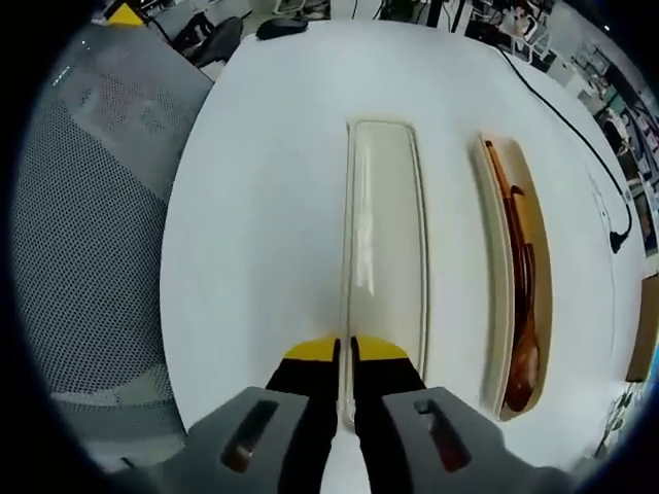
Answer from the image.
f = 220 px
nearer item, the cream case tray at (x=494, y=298) vs the round white table at (x=257, y=186): the cream case tray
nearer item, the long cream plastic lid at (x=385, y=232) vs pixel (x=338, y=58): the long cream plastic lid at (x=385, y=232)
nearer item, pixel (x=293, y=103) vs pixel (x=374, y=327): pixel (x=374, y=327)
nearer item, pixel (x=206, y=259) vs pixel (x=157, y=221): pixel (x=206, y=259)
nearer item, pixel (x=306, y=316) vs pixel (x=330, y=159): pixel (x=306, y=316)
